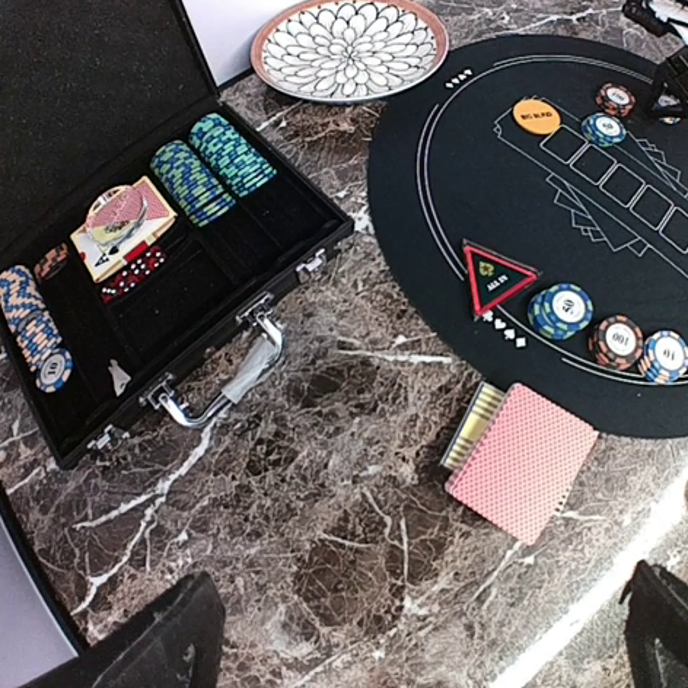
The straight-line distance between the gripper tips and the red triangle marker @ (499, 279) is 32.5 centimetres.
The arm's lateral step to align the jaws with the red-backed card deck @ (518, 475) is 6.4 centimetres to the right.
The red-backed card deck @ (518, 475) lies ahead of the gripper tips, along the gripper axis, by 18.5 centimetres.
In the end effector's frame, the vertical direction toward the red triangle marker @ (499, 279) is down.
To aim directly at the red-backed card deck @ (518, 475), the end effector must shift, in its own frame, down.
